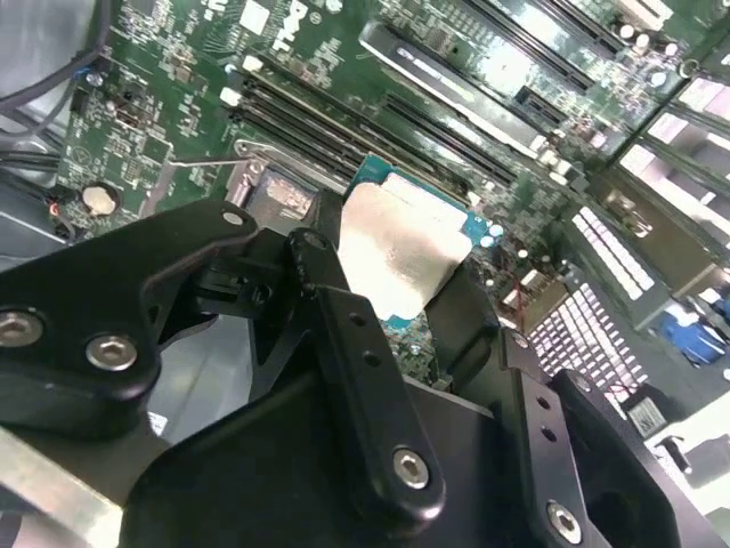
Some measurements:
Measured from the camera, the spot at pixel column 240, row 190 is 27.8 cm away.
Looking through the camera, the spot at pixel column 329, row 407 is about 7.4 cm away.
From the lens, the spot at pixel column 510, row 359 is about 10.8 cm away.
